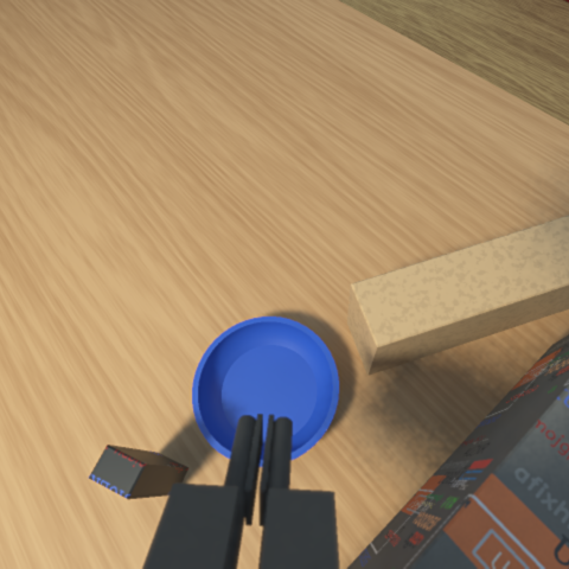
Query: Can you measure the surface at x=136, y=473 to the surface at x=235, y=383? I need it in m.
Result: 0.078
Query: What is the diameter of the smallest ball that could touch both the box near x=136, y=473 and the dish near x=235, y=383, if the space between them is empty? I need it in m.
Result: 0.019
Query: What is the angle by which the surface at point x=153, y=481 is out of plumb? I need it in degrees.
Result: 0
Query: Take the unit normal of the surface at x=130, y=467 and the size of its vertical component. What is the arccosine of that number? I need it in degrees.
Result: 1
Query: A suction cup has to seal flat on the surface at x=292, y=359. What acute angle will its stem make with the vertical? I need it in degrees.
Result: 0
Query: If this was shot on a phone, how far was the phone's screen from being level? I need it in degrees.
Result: 27
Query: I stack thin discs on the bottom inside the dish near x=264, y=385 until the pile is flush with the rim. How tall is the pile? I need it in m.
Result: 0.016
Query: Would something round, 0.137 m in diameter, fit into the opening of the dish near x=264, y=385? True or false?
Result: false
